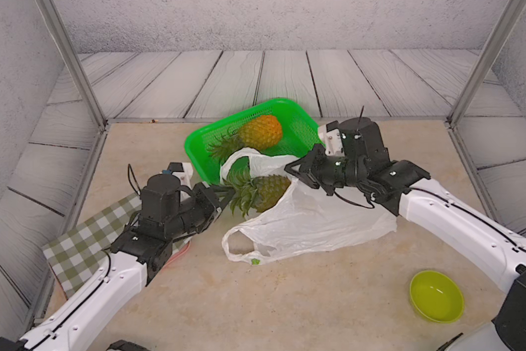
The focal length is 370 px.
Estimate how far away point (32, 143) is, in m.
0.907
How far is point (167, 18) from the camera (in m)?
1.005
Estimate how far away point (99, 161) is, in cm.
115.4
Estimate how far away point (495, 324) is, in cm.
48.3
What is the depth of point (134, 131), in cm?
122.6
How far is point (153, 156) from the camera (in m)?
1.156
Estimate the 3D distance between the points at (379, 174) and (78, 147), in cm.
91.5
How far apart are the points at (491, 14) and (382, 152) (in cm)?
65.4
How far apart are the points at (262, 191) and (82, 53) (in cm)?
67.9
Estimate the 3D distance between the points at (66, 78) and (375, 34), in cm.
89.0
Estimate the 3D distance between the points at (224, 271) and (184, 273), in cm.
9.5
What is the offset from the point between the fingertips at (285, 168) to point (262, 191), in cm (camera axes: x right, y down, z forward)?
-4.7, 5.1, 2.6
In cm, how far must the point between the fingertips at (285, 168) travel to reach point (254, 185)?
7.7
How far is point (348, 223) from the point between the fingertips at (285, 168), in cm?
18.4
